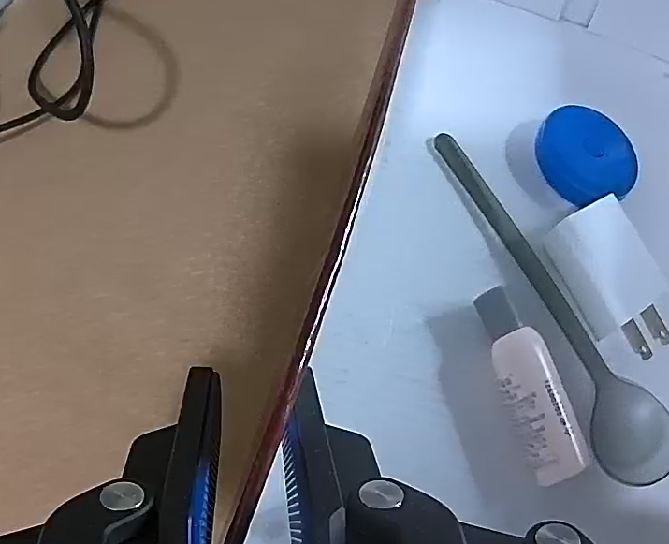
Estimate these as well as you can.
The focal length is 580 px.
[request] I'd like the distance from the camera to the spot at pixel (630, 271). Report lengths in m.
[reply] About 0.201 m.
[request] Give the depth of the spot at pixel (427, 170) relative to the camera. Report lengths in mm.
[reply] About 236 mm.
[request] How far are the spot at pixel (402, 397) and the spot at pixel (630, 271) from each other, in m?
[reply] Around 0.100 m.
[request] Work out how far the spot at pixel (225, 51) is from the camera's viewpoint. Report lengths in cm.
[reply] Looks like 25.8 cm.
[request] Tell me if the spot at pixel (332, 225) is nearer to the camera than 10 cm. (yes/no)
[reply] No
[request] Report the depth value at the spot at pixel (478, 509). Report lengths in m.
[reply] The camera is 0.183 m from the spot at pixel (478, 509).
